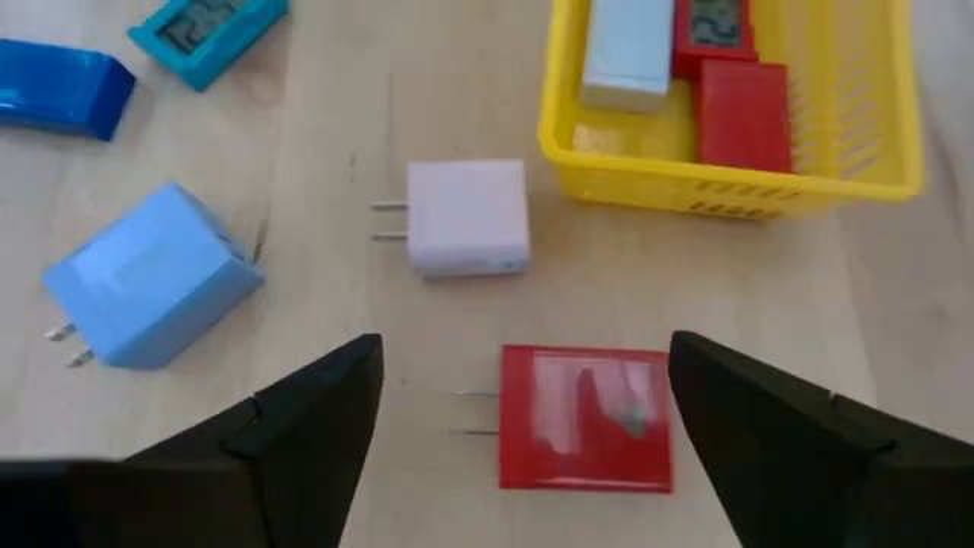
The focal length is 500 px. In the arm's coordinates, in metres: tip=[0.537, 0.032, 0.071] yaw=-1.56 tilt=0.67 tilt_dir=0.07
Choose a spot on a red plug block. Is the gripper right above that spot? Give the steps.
Red plug block: pixel (586, 417)
Spot straight below the gripper: (525, 377)
Gap right in the picture ≈ 0.020 m
Gap up in the picture ≈ -0.012 m
Picture right, in the arm's axes = (cos(yaw), sin(yaw)) = (cos(-1.56), sin(-1.56)) = (0.011, -1.000)
Picture up, in the arm's axes = (-sin(yaw), cos(yaw)) = (1.000, 0.011)
Move = gap right * picture right + gap up * picture up = 0.020 * (0.011, -1.000) + (-0.012) * (1.000, 0.011) = (-0.012, -0.020) m
Goal = tip + move = (0.537, 0.032) + (-0.012, -0.020) = (0.525, 0.012) m
Distance to move = sqrt((-0.012)^2 + (-0.020)^2) = 0.023 m
Lined up (within 0.02 m)? 0.023 >= 0.02, so no
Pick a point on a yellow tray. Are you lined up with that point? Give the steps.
Yellow tray: pixel (731, 194)
Spot straight below the gripper: (525, 377)
Gap right in the picture ≈ 0.072 m
Gap up in the picture ≈ 0.061 m
Picture right, in the arm's axes = (cos(yaw), sin(yaw)) = (cos(-1.56), sin(-1.56)) = (0.011, -1.000)
Picture up, in the arm's axes = (-sin(yaw), cos(yaw)) = (1.000, 0.011)
Move = gap right * picture right + gap up * picture up = 0.072 * (0.011, -1.000) + 0.061 * (1.000, 0.011) = (0.062, -0.071) m
Goal = tip + move = (0.537, 0.032) + (0.062, -0.071) = (0.599, -0.039) m
Distance to move = sqrt(0.062^2 + (-0.071)^2) = 0.094 m
Lined up (within 0.02 m)? 0.094 >= 0.02, so no
